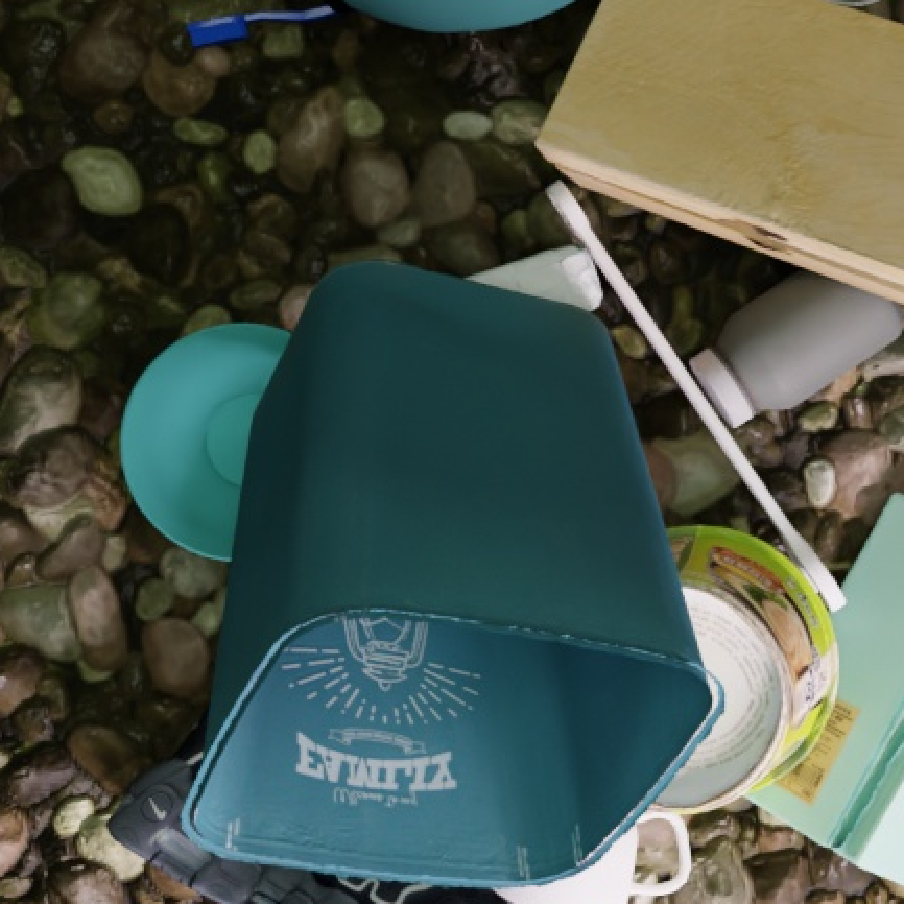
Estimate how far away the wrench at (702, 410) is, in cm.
102.4
